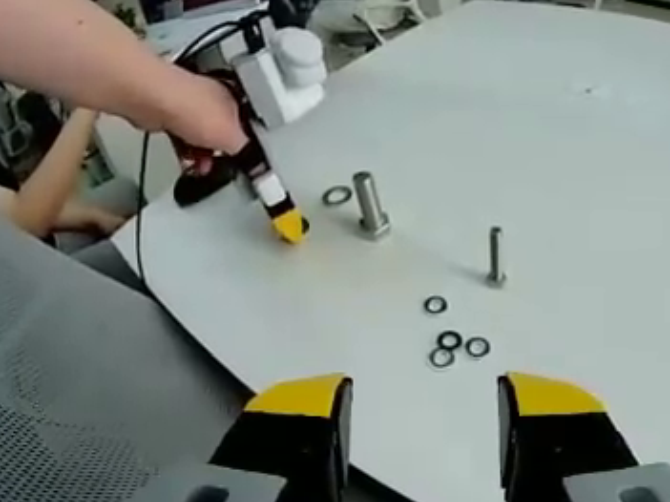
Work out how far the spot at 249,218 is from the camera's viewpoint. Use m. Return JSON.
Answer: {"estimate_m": 0.473}
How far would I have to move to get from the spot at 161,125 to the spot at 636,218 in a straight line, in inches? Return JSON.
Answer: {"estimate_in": 16.9}
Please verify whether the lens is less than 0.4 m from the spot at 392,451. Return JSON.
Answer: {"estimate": true}
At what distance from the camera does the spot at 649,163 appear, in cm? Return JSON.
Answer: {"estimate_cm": 34.6}
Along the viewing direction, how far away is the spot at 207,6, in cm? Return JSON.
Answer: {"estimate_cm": 73.0}
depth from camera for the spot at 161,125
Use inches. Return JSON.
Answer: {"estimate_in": 11.1}
